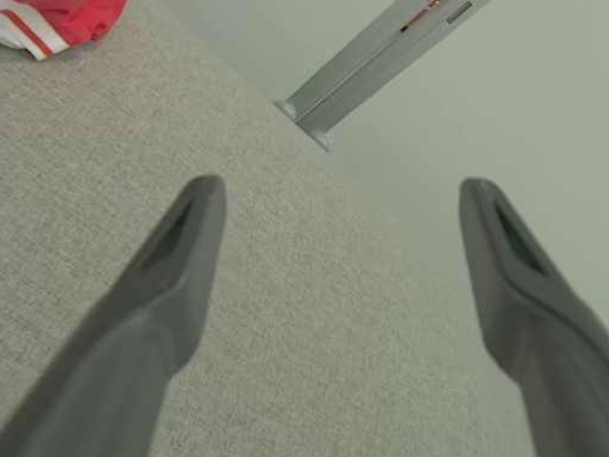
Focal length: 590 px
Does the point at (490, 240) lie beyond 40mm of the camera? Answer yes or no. Yes.
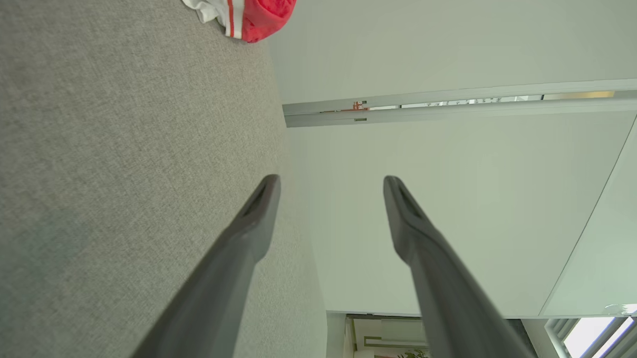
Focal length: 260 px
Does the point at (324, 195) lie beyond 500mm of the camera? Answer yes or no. Yes.
